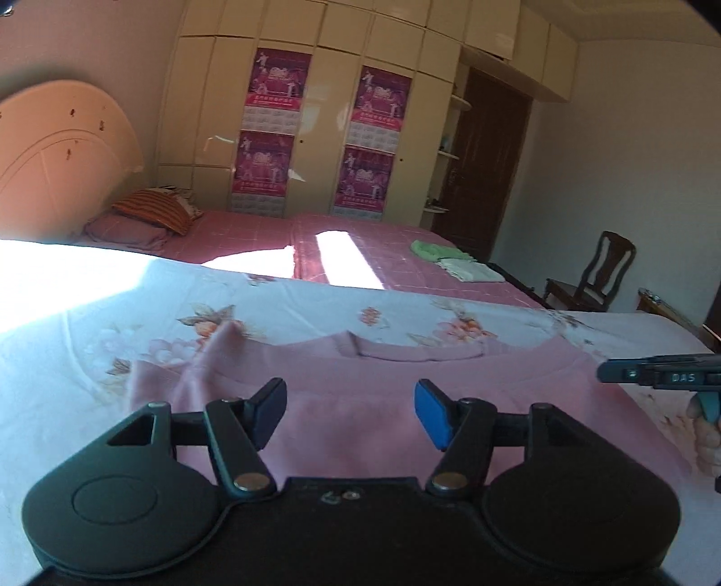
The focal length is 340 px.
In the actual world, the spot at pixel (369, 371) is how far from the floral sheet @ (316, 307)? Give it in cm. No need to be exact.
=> About 12 cm.
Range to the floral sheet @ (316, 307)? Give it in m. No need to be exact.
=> The camera is 0.38 m from the floral sheet @ (316, 307).
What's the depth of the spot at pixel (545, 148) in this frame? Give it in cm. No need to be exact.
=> Depth: 268 cm.
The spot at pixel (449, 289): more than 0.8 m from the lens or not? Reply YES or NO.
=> YES
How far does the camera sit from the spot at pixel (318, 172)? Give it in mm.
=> Estimated at 2249 mm.
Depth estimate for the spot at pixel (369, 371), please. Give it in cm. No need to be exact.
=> Depth: 29 cm.
